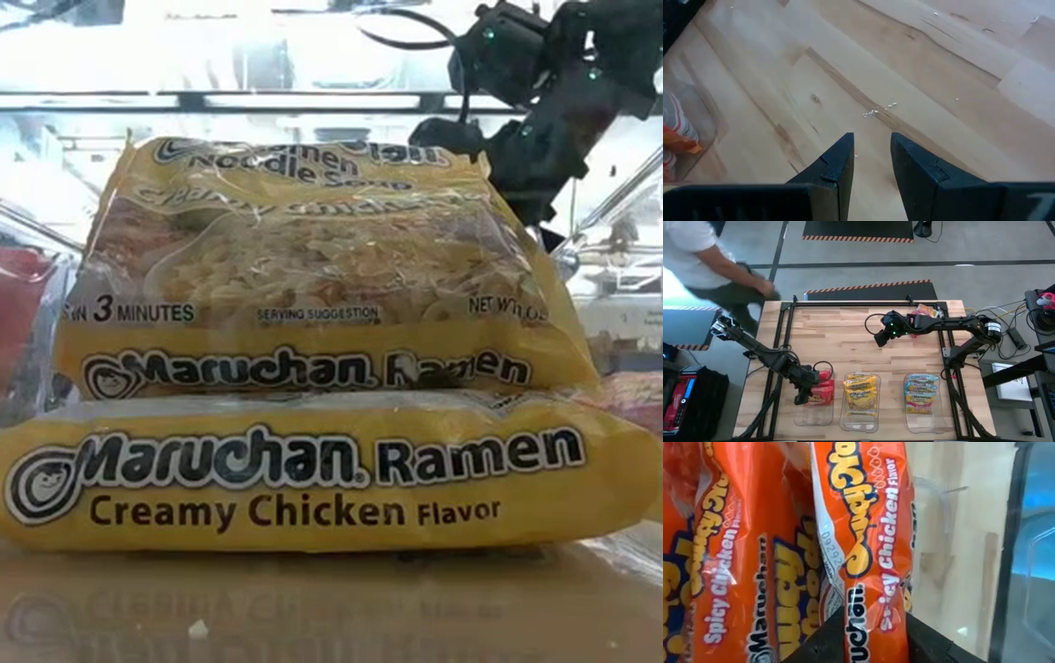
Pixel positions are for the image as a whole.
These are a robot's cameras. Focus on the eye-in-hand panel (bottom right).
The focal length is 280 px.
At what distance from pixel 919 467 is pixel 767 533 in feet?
0.544

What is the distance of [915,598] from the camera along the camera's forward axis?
0.781 ft

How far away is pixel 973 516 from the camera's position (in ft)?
0.865

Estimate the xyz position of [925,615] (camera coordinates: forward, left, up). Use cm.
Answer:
(24.4, -5.7, -5.4)

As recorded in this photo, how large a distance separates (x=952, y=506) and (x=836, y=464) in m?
0.183

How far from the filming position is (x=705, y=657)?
0.089 metres

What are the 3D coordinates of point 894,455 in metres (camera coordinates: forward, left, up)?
(0.091, -0.011, 0.030)

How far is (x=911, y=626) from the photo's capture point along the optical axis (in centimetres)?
8.4

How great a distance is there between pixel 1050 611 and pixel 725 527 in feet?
1.141

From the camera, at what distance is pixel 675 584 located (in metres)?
0.097

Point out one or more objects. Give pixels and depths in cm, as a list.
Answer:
- red Spicy Chicken packet (859,558): 8.2 cm

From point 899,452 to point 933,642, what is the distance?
0.058 meters

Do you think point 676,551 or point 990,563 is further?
point 990,563

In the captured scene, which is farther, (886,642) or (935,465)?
(935,465)

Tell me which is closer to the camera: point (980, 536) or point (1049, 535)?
point (980, 536)

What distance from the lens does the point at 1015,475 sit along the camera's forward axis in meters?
0.284

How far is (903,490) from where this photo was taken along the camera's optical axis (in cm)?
9.0

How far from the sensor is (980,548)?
0.887ft
